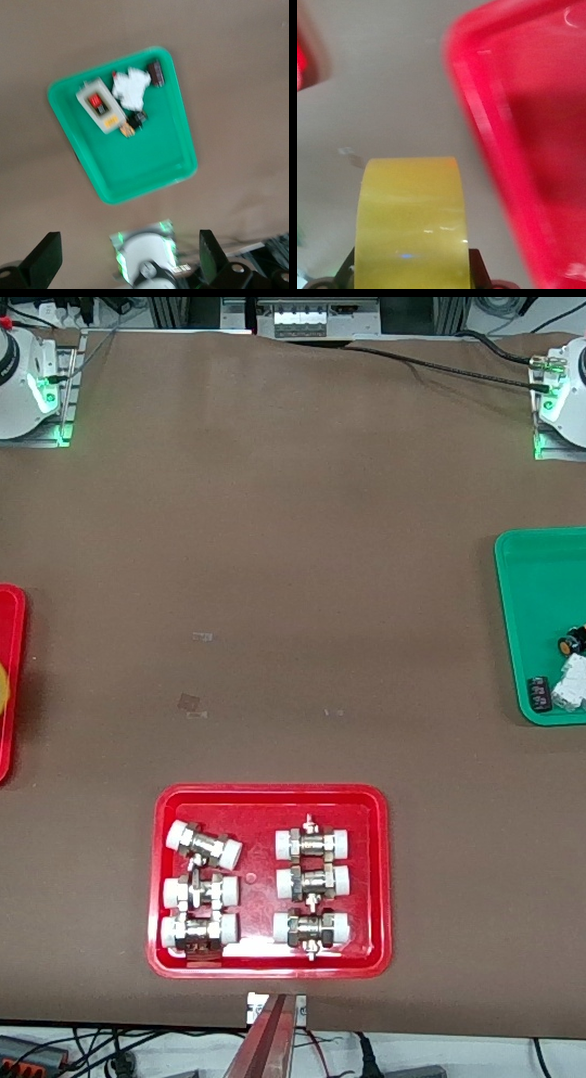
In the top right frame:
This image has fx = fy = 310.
**Question:** distance the tape at column 412, row 246 and the surface at column 432, row 34
**Answer:** about 0.222 meters

**Question:** Find the real distance, not the image one, between the surface at column 559, row 111 and the surface at column 367, row 191.
**Answer:** about 0.187 meters

**Question:** Check if the surface at column 353, row 231 is closer to camera than the surface at column 300, row 123.
**Answer:** no

**Question:** Report the depth value at the tape at column 412, row 246.
**Answer:** about 0.128 meters

**Question:** i need the depth for the surface at column 432, row 34
**Answer:** about 0.294 meters

**Question:** For the surface at column 431, row 30 and the surface at column 367, row 191, which is farther from the camera?
**Answer:** the surface at column 431, row 30

**Question:** So how far away from us is the surface at column 559, row 111 in this picture?
**Answer:** about 0.262 meters

**Question:** Estimate the true distance between the surface at column 353, row 231 and the surface at column 382, row 173.
**Answer:** about 0.537 meters

